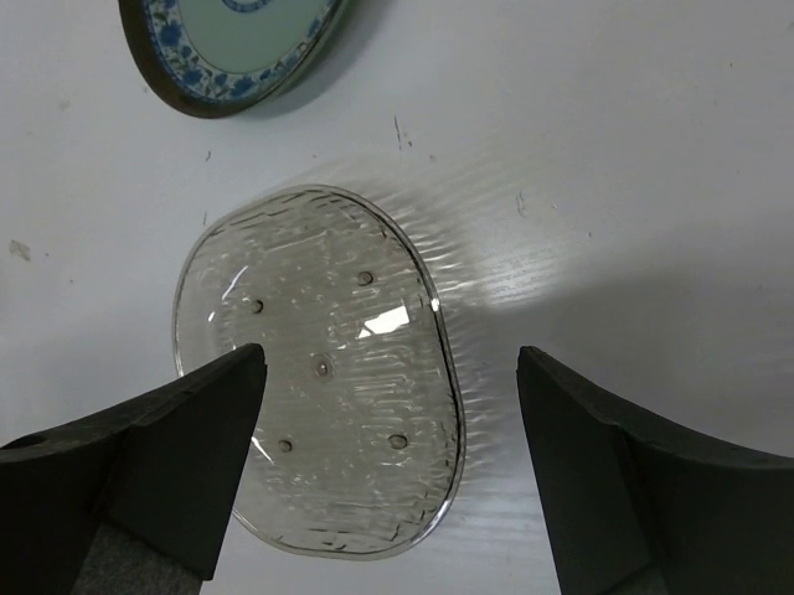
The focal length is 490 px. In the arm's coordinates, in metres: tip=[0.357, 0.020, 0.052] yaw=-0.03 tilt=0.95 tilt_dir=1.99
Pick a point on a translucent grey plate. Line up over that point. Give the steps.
Translucent grey plate: at (307, 273)
Going straight down, the gripper lands at: (442, 342)
Error right in the image ≈ -0.064 m
Error up in the image ≈ 0.025 m
Image right, in the arm's axes = (cos(yaw), sin(yaw)) = (cos(-0.03), sin(-0.03)) = (1.000, -0.030)
Image up, in the arm's axes = (-sin(yaw), cos(yaw)) = (0.030, 1.000)
Move = error right · image right + error up · image up = -0.064 · (1.000, -0.030) + 0.025 · (0.030, 1.000) = (-0.063, 0.027) m
New position = tip + move = (0.357, 0.020) + (-0.063, 0.027) = (0.294, 0.047) m
Distance to move = √((-0.063)² + 0.027²) = 0.069 m
Already lined up (within 0.02 m)? 0.069 ≥ 0.02, so no
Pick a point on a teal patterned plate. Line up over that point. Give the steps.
Teal patterned plate: at (214, 56)
Going straight down, the gripper lands at: (442, 342)
Error right in the image ≈ -0.113 m
Error up in the image ≈ 0.125 m
Image right, in the arm's axes = (cos(yaw), sin(yaw)) = (cos(-0.03), sin(-0.03)) = (1.000, -0.030)
Image up, in the arm's axes = (-sin(yaw), cos(yaw)) = (0.030, 1.000)
Move = error right · image right + error up · image up = -0.113 · (1.000, -0.030) + 0.125 · (0.030, 1.000) = (-0.109, 0.128) m
New position = tip + move = (0.357, 0.020) + (-0.109, 0.128) = (0.248, 0.148) m
Distance to move = √((-0.109)² + 0.128²) = 0.168 m
Already lined up (within 0.02 m)? 0.168 ≥ 0.02, so no
